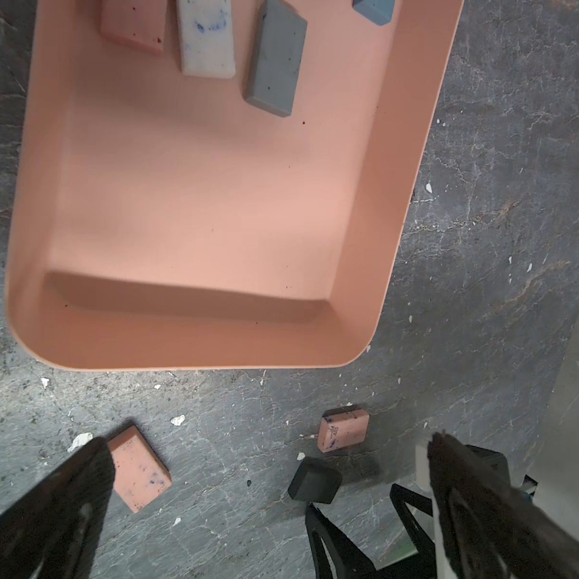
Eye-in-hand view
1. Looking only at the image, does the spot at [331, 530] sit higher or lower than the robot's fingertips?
lower
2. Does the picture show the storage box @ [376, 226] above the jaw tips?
yes
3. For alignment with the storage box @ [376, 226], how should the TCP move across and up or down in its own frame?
6.6 cm to the right, 2.3 cm up
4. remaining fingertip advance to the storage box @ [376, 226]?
~13.3 cm
